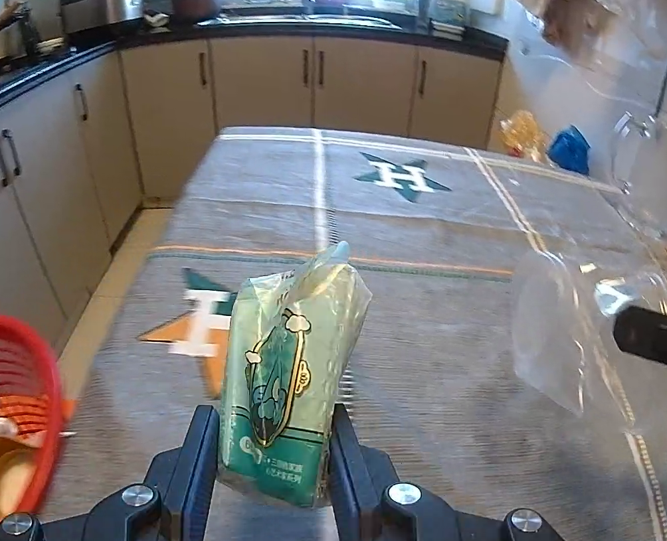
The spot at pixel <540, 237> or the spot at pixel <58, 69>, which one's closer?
the spot at pixel <540, 237>

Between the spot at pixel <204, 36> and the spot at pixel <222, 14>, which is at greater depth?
the spot at pixel <222, 14>

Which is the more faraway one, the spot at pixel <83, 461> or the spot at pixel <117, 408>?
the spot at pixel <117, 408>

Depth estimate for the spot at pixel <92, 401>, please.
18.0 cm

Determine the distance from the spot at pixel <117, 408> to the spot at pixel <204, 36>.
144.6 cm

